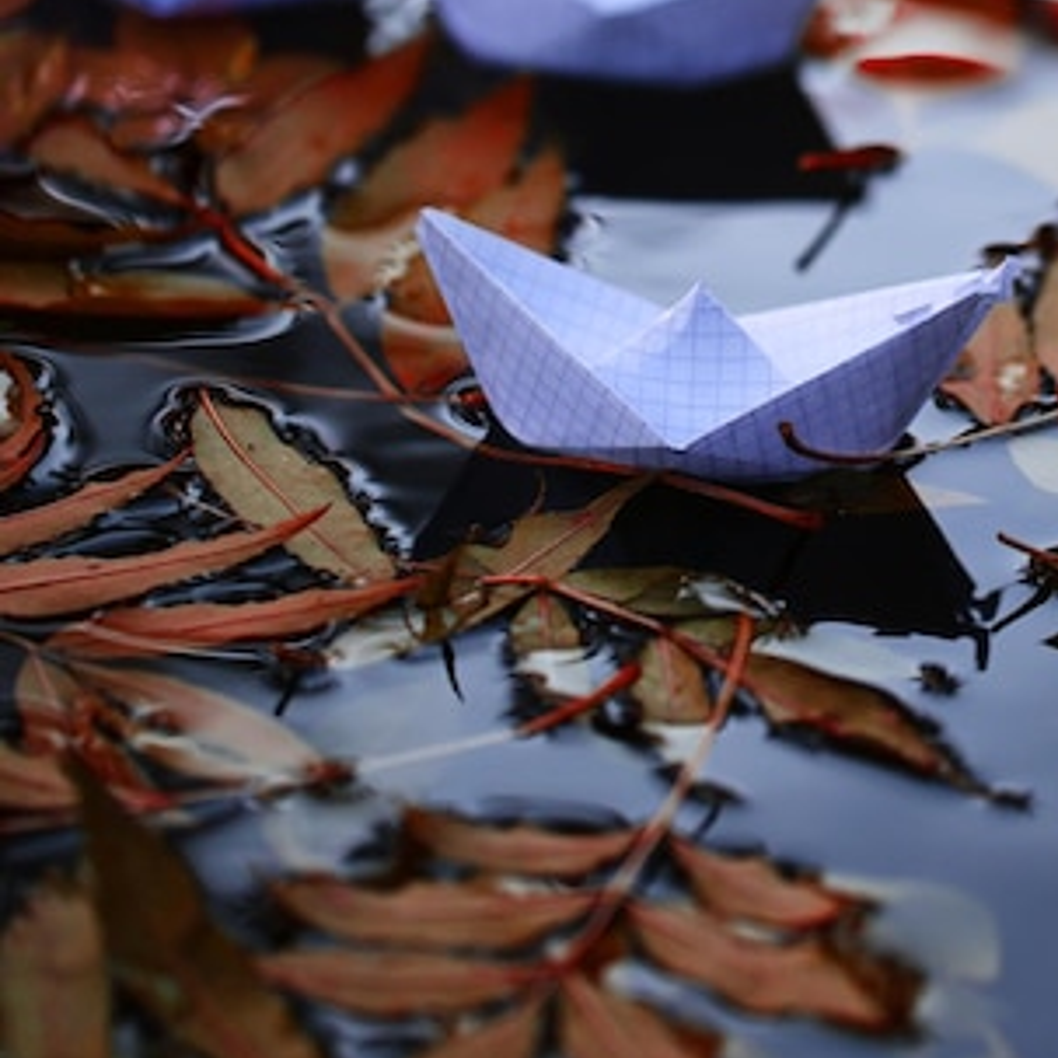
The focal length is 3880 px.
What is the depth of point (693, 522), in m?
0.69
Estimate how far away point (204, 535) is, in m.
0.68
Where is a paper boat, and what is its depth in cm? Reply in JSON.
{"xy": [693, 357], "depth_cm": 69.0}
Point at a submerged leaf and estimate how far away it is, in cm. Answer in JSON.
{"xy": [200, 979], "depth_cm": 56.8}
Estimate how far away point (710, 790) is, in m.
0.62
